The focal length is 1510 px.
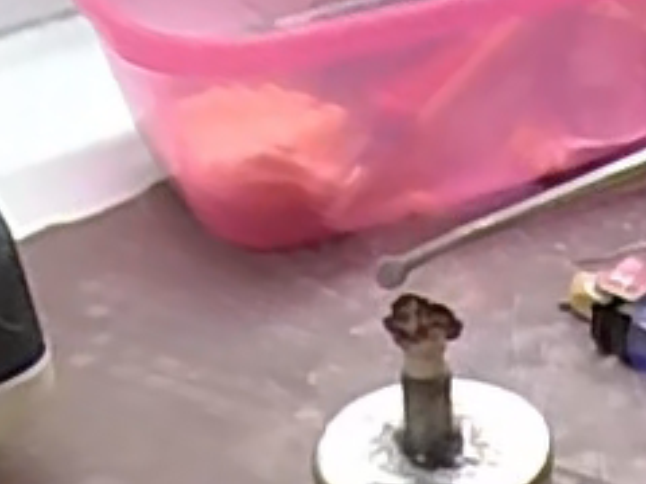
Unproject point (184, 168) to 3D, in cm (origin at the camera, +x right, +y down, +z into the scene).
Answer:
(-3.4, -1.9, 38.4)

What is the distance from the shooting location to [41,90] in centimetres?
53.8

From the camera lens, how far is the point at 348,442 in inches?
7.19

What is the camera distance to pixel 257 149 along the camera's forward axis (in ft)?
1.171

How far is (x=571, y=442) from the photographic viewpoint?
0.953 feet

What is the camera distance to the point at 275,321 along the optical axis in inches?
13.66

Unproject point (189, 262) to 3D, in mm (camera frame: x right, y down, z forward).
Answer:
(-33, 5, 381)

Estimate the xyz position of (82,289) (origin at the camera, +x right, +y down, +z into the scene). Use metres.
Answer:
(-0.057, 0.011, 0.370)

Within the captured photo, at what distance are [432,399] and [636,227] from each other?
0.668 ft

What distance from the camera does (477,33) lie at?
1.182 feet

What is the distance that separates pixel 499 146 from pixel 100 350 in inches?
4.67

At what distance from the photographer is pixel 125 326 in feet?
1.161

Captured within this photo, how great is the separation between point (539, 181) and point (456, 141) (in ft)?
0.082

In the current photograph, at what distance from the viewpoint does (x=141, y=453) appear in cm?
30.7

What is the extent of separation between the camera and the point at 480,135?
0.393 metres

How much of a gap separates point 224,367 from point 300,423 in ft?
0.101
